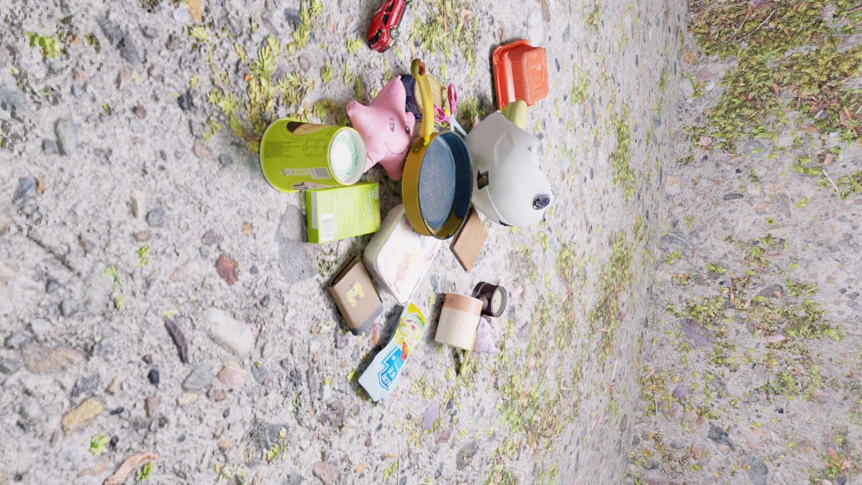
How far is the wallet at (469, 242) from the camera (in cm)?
138.5
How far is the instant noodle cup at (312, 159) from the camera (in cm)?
88.7
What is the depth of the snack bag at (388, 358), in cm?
116.9
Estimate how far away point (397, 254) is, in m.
1.098
